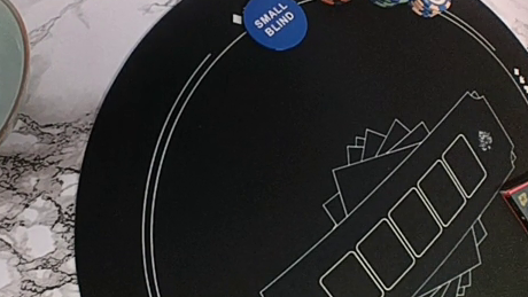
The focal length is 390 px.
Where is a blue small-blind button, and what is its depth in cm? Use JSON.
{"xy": [274, 22], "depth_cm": 27.9}
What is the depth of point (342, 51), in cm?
28.6
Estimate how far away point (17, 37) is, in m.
0.189
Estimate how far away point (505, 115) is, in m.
0.306
